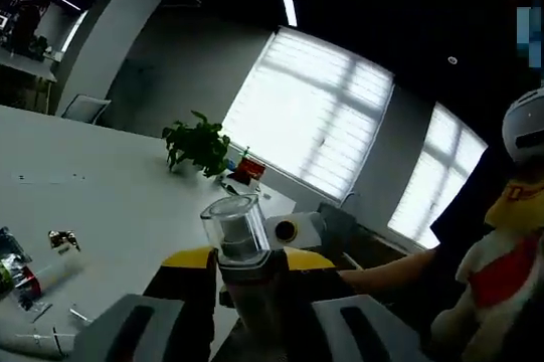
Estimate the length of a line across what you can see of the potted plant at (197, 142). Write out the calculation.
Physical size ≈ 35.2 cm
Edge pixels: (163, 138), (226, 147)
Apparent size = √((226 - 163)² + (147 - 138)²) = 64 px
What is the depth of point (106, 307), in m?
0.223
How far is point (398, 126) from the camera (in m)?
2.108
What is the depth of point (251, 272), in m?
0.102
